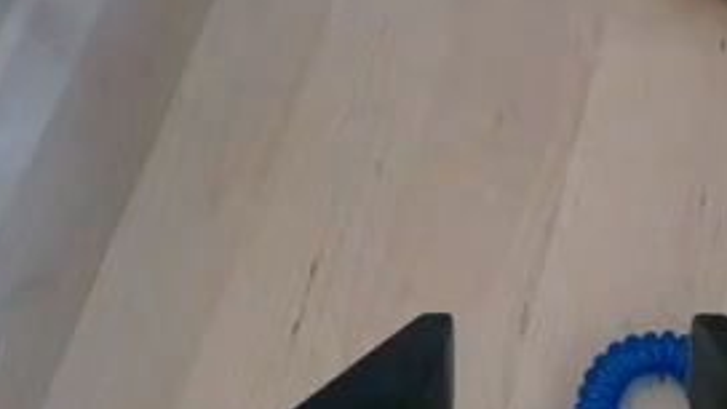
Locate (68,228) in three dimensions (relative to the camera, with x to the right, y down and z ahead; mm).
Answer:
(-95, 8, 298)

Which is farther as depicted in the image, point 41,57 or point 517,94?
point 41,57

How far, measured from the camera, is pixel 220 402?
0.820ft

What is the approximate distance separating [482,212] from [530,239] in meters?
0.02

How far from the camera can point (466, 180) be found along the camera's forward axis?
24.6cm

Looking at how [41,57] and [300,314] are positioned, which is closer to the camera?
[300,314]

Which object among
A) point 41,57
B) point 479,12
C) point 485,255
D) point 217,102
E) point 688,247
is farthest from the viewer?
point 41,57

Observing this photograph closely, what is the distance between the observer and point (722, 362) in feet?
0.29

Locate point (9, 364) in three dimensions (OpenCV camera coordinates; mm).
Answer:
(-108, 50, 286)

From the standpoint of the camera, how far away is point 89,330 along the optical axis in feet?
0.91

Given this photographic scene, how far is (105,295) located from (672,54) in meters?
0.19

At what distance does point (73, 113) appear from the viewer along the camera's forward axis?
1.047 feet

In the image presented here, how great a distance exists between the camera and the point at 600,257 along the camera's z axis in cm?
22.1

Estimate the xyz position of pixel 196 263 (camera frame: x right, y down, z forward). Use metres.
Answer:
(-0.049, 0.018, 0.272)

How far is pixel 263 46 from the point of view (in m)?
0.30

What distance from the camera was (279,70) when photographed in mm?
289

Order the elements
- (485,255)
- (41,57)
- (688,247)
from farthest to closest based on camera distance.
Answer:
(41,57)
(485,255)
(688,247)

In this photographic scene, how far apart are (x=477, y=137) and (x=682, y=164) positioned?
0.06 metres

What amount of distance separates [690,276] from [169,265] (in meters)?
0.15

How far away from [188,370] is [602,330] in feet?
0.39

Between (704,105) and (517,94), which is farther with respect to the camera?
(517,94)

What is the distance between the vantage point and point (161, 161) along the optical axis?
0.964 feet

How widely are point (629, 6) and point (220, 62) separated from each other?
137 millimetres
